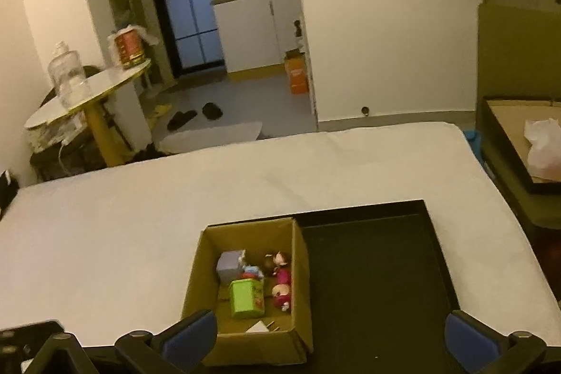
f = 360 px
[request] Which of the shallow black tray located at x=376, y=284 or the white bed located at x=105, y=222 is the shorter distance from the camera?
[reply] shallow black tray
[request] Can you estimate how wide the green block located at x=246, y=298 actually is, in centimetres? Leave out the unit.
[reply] 5.0
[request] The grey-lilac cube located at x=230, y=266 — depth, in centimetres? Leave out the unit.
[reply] 53.4
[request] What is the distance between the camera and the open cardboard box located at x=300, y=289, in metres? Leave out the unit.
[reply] 0.475
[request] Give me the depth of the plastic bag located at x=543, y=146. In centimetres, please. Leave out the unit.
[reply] 69.5
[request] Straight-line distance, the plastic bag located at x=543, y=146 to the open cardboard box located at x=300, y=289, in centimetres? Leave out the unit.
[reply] 63.3
